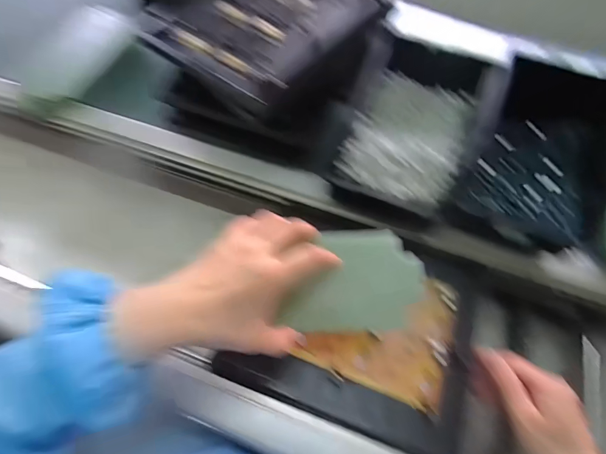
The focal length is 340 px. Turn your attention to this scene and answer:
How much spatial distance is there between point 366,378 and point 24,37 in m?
1.05

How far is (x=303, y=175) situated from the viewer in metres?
0.49

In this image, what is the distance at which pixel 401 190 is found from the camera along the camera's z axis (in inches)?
17.23

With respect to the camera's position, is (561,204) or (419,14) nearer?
(561,204)

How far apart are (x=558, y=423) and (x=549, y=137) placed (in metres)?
0.38

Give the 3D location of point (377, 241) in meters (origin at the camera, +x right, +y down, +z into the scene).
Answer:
(0.079, 0.015, 0.364)

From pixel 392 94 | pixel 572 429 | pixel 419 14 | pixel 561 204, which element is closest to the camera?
pixel 572 429

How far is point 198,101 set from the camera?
1.700 ft

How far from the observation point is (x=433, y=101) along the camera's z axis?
49.4 cm

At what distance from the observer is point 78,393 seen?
209 mm

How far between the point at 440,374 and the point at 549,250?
0.20 m

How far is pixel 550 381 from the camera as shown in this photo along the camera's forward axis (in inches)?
12.20

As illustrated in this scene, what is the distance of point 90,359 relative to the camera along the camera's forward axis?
21.6 centimetres

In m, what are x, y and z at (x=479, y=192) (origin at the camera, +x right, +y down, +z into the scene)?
(0.219, -0.043, 0.431)

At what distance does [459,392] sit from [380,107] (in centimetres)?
36.4

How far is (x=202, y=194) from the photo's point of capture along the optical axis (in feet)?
2.15

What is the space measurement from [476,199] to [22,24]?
106.7 centimetres

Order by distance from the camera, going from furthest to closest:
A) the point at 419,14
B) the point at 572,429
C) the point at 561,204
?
1. the point at 419,14
2. the point at 561,204
3. the point at 572,429

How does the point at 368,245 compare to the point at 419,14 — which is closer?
the point at 368,245

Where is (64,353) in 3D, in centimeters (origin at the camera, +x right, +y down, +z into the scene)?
(-15.0, 7.9, 21.3)

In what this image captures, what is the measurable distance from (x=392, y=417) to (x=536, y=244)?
10.56 inches

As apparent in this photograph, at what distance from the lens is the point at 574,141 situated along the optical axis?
448 mm

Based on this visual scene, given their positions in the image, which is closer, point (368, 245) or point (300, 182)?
point (368, 245)
